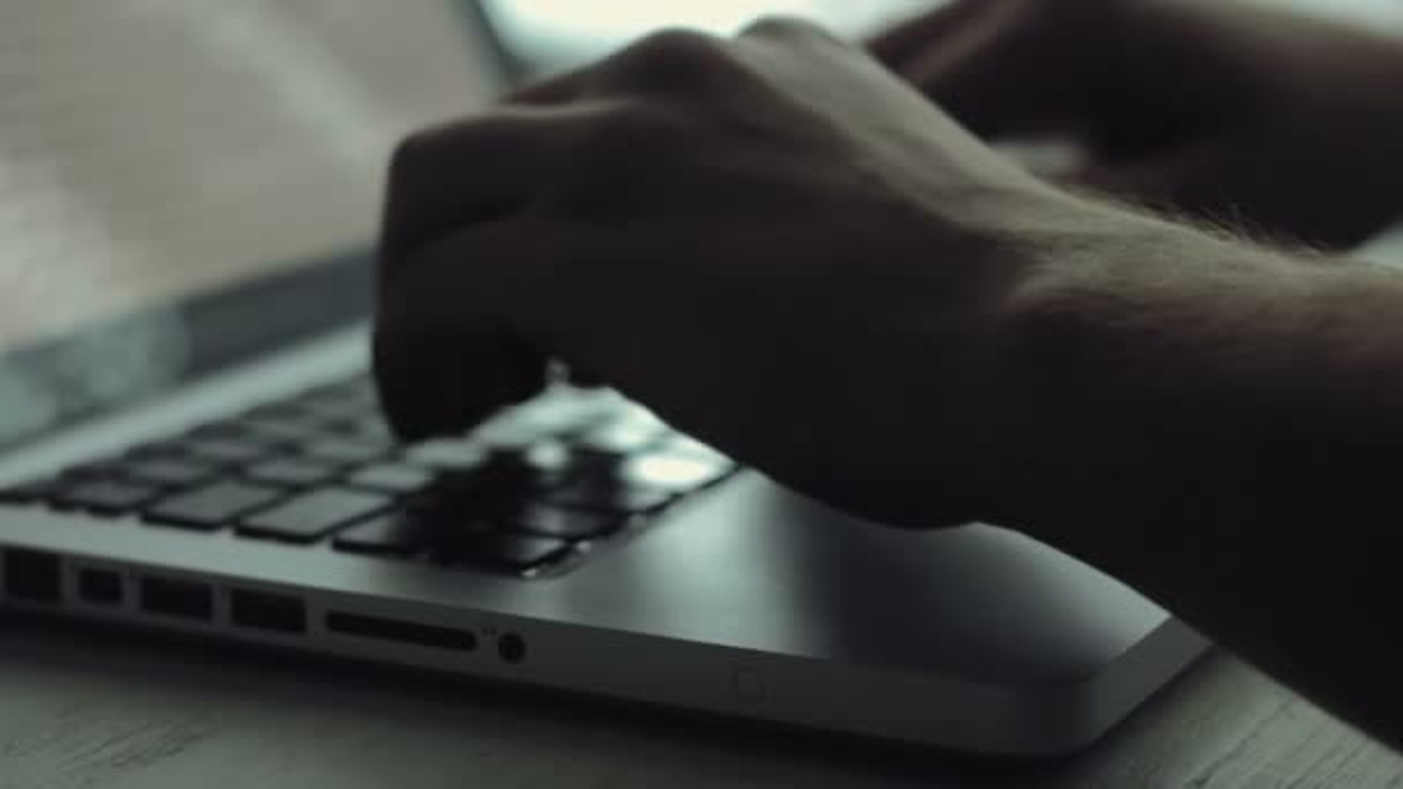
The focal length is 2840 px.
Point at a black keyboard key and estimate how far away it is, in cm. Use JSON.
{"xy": [312, 515], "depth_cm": 44.4}
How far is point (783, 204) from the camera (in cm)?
42.9
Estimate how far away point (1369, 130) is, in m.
0.541
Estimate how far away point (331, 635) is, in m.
0.413
